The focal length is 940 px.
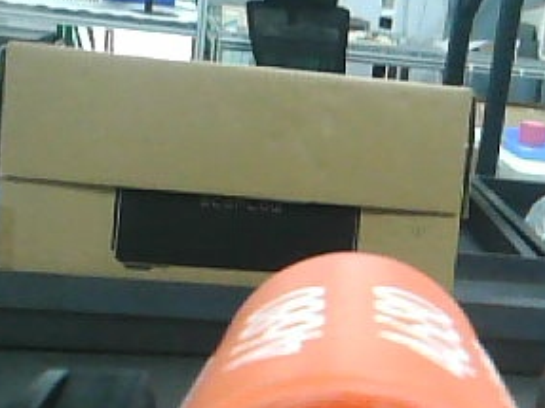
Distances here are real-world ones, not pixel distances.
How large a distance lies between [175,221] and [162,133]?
0.282 ft

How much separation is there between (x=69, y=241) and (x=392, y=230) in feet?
1.035

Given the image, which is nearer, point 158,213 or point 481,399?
point 481,399

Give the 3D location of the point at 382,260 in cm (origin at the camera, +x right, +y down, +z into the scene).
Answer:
(1.8, 0.9, 15.5)

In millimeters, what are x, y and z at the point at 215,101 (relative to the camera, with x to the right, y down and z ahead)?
(-55, -98, 902)

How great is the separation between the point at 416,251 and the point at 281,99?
0.208 m

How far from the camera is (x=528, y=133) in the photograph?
2.256 meters

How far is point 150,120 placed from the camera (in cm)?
89.8

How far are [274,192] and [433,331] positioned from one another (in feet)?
2.655

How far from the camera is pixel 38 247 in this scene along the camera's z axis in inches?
35.84

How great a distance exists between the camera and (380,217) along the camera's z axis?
0.942m

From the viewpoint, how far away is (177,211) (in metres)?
0.917

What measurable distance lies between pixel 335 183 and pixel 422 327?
32.17 inches

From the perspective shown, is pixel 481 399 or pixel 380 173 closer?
pixel 481 399

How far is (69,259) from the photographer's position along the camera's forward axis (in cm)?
91.5

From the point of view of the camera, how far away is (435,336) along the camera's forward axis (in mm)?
109

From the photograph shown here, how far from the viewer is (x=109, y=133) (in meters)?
0.897

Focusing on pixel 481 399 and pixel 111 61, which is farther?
pixel 111 61

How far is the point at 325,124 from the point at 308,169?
48 millimetres

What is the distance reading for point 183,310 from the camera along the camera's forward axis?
91.8cm

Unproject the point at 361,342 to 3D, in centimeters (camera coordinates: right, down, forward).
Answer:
(0.9, 1.5, 10.1)
